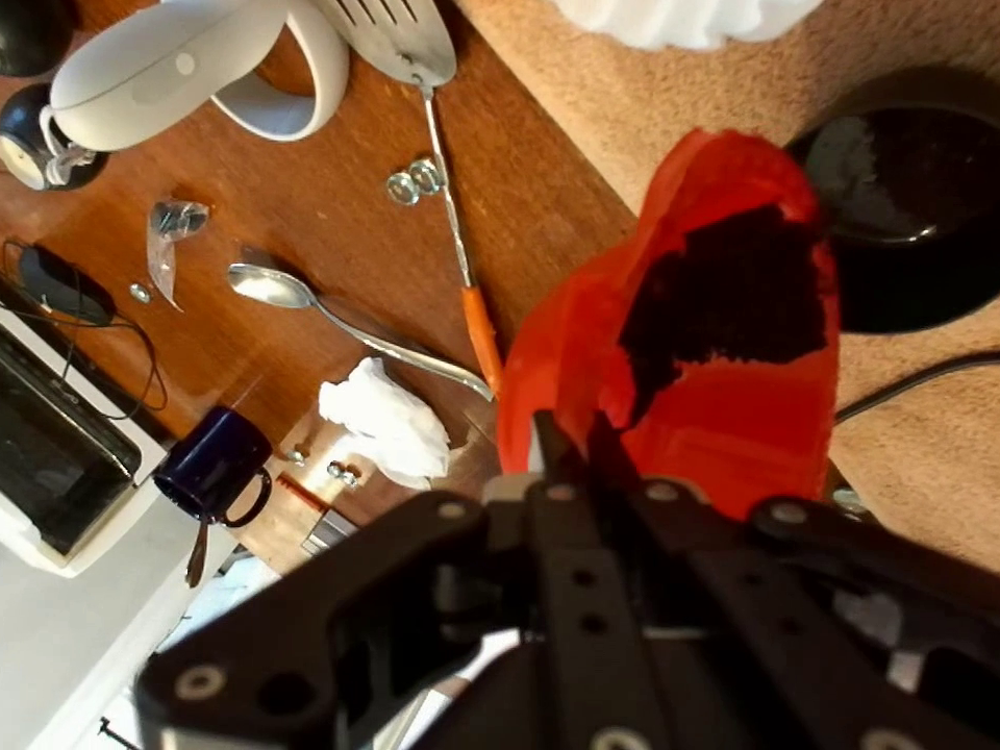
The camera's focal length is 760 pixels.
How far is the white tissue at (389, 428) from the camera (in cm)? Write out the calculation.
Actual size ≈ 11.0 cm
Edge pixels: (342, 382), (440, 478)
Size in pixels = √((440 - 342)² + (478 - 382)²) = 137 px
Depth = focal length × actual size / size in pixels = 760 × 11.0 / 137 = 61.0 cm
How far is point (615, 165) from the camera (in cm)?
32.6
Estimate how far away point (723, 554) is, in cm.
10.2
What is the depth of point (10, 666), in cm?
167.9
